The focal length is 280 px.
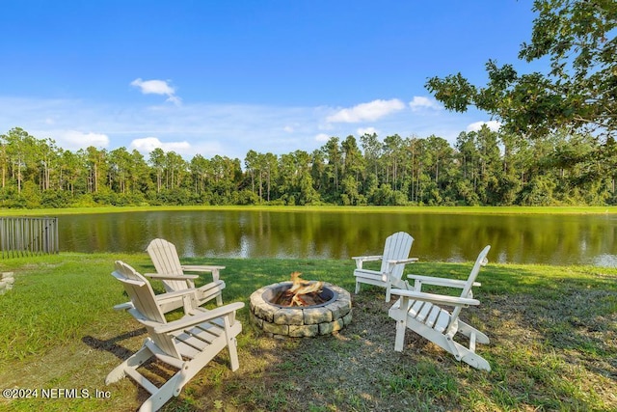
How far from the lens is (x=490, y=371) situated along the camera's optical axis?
2418 mm

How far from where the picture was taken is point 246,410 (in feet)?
6.66

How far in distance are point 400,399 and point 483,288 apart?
10.8 ft

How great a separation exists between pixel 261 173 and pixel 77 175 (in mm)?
28918

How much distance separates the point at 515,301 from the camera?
3988 millimetres

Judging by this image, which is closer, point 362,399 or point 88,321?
point 362,399

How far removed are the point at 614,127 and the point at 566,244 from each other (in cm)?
1391

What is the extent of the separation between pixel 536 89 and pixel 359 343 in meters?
3.41

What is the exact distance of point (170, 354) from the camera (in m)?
2.23

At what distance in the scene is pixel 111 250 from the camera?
1244 centimetres

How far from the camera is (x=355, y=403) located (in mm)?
2076

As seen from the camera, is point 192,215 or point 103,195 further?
point 103,195

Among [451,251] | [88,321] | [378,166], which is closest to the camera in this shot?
[88,321]

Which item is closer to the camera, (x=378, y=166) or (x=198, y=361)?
(x=198, y=361)

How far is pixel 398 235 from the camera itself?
15.6 feet

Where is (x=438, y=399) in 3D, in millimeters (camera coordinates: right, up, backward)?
(972, -1452, -2107)

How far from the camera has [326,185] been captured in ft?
163

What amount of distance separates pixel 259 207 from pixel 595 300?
40.9 meters

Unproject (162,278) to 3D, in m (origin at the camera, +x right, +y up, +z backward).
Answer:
(-1.80, -0.89, -3.47)

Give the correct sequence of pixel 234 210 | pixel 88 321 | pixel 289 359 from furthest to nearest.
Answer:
pixel 234 210, pixel 88 321, pixel 289 359

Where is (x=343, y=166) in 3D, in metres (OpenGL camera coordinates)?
(6.23, 7.00, -49.81)

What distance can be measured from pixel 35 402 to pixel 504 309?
16.3 ft

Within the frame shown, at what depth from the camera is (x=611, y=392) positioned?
7.07ft
